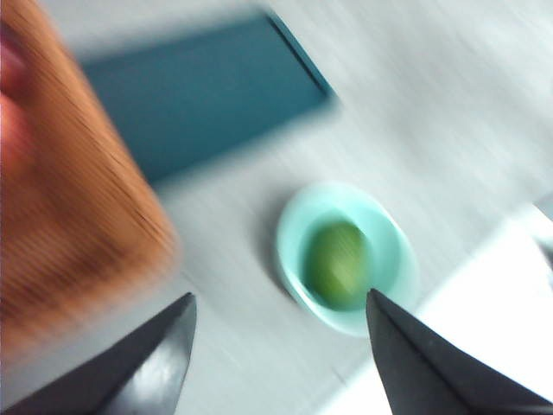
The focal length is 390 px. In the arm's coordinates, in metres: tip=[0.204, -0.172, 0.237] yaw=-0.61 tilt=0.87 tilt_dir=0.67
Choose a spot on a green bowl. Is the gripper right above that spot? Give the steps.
Green bowl: at (394, 280)
Going straight down, the gripper lands at: (195, 364)
Error right in the picture ≈ 0.160 m
Error up in the picture ≈ 0.068 m
Picture right, in the arm's axes = (cos(yaw), sin(yaw)) = (cos(-0.61), sin(-0.61)) = (0.820, -0.573)
Picture up, in the arm's axes = (-sin(yaw), cos(yaw)) = (0.573, 0.820)
Move = error right × picture right + error up × picture up = 0.160 × (0.820, -0.573) + 0.068 × (0.573, 0.820) = (0.170, -0.036) m
Target = tip + move = (0.204, -0.172) + (0.170, -0.036) = (0.374, -0.208) m
Distance to move = √(0.170² + (-0.036)²) = 0.174 m
Lined up (within 0.02 m)? 0.174 ≥ 0.02, so no
